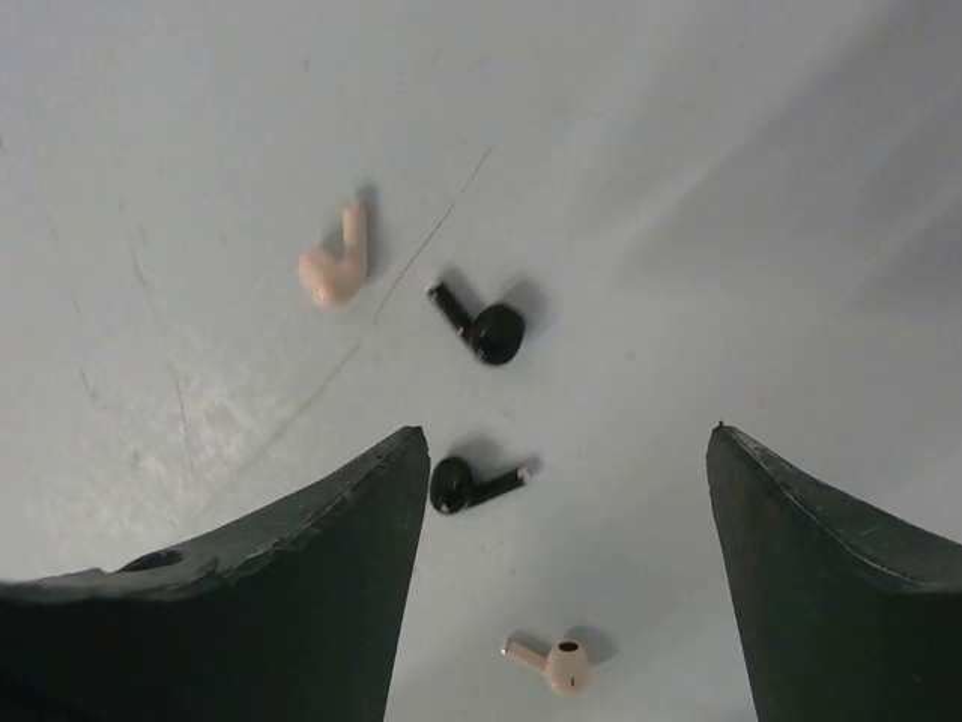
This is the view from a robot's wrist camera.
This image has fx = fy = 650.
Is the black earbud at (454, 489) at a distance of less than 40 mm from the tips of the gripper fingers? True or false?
False
